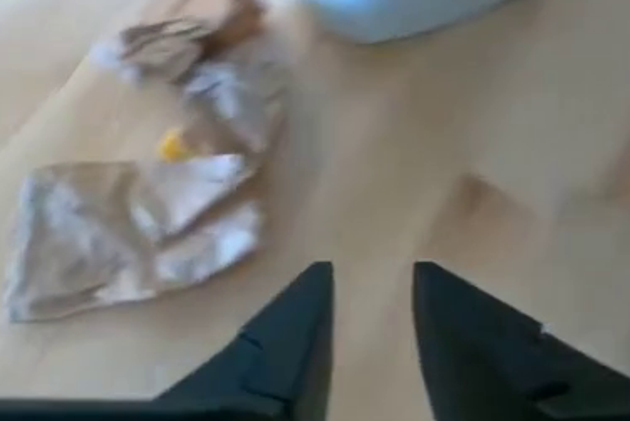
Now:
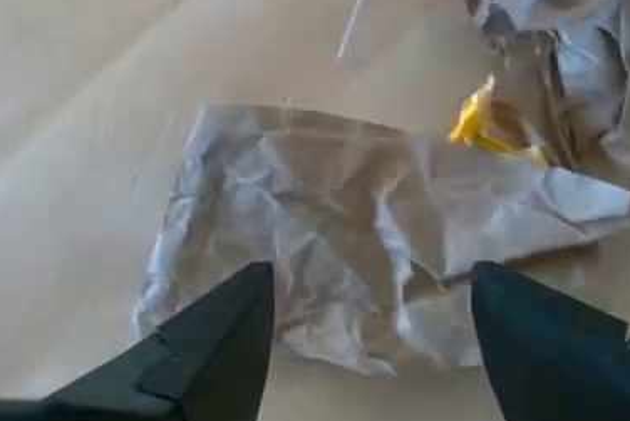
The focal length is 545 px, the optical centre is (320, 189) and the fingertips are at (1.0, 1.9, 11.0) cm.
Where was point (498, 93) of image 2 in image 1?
[185, 130]
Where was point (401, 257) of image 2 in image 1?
[153, 230]
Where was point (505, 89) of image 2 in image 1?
[190, 128]
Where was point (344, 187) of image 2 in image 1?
[109, 198]
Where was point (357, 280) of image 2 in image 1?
[130, 250]
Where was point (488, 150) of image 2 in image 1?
[181, 160]
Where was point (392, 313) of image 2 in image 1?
[154, 263]
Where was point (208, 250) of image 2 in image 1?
[42, 254]
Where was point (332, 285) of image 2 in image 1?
[117, 257]
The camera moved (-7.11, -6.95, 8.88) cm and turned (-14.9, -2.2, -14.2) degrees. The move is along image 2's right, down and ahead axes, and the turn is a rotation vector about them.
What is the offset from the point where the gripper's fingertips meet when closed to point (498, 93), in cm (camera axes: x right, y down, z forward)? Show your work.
Same point in image 1: (185, 130)
Lens distortion: small
Corrected for the turn = (185, 130) rotated by (14.9, 2.2, 14.2) degrees = (236, -50)
Disparity in x = 236 − 498 = -262 px
Pixels from centre = 236 − 320 = -84 px
Depth = (focal length × move right − pixels from centre × move ahead) / disparity = (545 × (-7.11) − (-84) × 8.88) / (-262) = (-3874.95 − (-745.92)) / (-262) = -3129.03 / (-262) = 11.9 cm
Right of the camera = (x − centre x) × depth / focal length = (498 − 320) × 11.9 / 545 = 3.9 cm
Down from the camera = (y − centre y) × depth / focal length = (93 − 189) × 11.9 / 545 = -2.1 cm
From the fingertips = (right, down, depth) − fingertips = (3.9, -2.1, 11.9) − (1.0, 1.9, 11.0) = (2.9, -4.0, 0.9) cm
If I closed now, would that point be between the fingertips? no
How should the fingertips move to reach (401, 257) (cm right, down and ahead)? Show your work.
Same point in image 1: (153, 230)
Lens distortion: small
Corrected for the turn = (153, 230) rotated by (14.9, 2.2, 14.2) degrees = (185, 48)
Disparity in x = 185 − 401 = -216 px
Pixels from centre = 185 − 320 = -135 px
Depth = (focal length × move right − pixels from centre × move ahead) / disparity = (545 × (-7.11) − (-135) × 8.88) / (-216) = (-3874.95 − (-1198.8)) / (-216) = -2676.15 / (-216) = 12.4 cm
Right of the camera = (x − centre x) × depth / focal length = (401 − 320) × 12.4 / 545 = 1.8 cm
Down from the camera = (y − centre y) × depth / focal length = (257 − 189) × 12.4 / 545 = 1.5 cm
From the fingertips = (right, down, depth) − fingertips = (1.8, 1.5, 12.4) − (1.0, 1.9, 11.0) = (0.8, -0.4, 1.4) cm
If I closed now, would that point be between the fingertips? maybe
